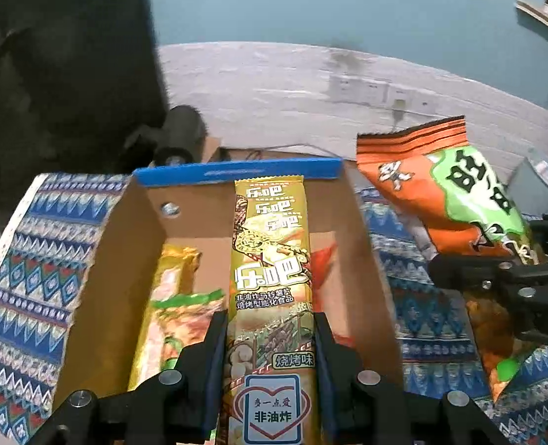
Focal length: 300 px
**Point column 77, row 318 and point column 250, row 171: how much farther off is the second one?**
0.12 m.

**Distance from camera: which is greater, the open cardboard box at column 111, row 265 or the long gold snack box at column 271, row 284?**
The open cardboard box.

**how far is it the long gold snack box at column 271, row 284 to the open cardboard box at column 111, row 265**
0.20 m.

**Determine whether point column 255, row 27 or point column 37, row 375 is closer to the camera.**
Point column 37, row 375.

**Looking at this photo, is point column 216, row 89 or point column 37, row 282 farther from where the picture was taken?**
Point column 216, row 89.

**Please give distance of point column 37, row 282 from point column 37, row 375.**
0.13 m.

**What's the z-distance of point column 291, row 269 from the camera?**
0.12 m.

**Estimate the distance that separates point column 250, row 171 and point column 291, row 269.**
0.20 m.

